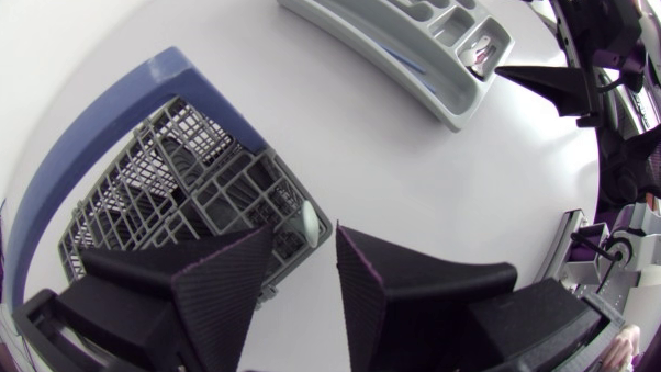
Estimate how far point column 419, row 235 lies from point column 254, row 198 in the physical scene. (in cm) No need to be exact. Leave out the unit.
19
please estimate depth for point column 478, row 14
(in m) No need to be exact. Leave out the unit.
0.29
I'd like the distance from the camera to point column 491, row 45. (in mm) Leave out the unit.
325
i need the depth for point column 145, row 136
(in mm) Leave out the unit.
145
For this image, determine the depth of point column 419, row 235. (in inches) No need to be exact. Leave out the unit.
10
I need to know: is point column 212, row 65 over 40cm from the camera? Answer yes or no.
no
